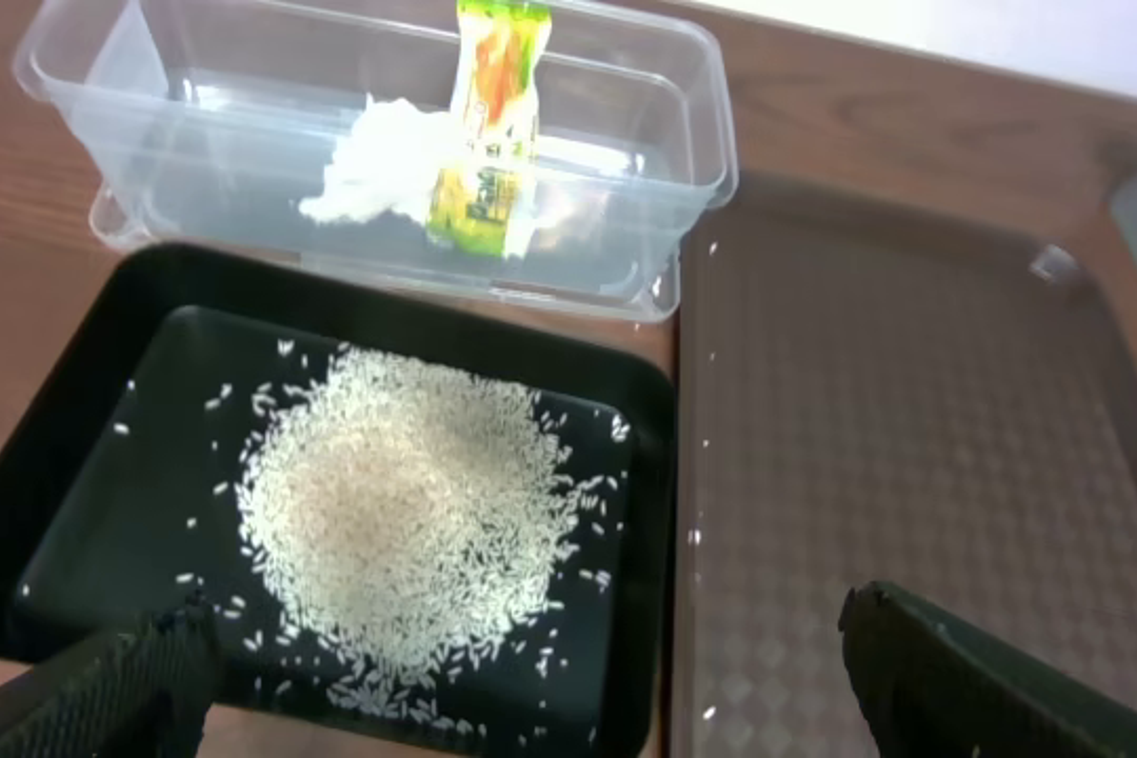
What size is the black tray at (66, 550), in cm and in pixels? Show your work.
Physical size ≈ 28.2 cm
Edges: (14, 435), (661, 570)
Size in pixels = √((661 − 14)² + (570 − 435)²) = 661 px
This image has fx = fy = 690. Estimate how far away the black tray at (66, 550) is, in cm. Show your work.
Distance from the camera = focal length × physical size ÷ size in pixels = 690 × 28.2 ÷ 661 = 29.4 cm
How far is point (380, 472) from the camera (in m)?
0.329
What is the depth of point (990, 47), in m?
0.589
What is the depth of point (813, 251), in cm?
45.1
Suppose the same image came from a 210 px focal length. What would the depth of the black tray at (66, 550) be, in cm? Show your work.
Distance from the camera = focal length × physical size ÷ size in pixels = 210 × 28.2 ÷ 661 = 9.0 cm
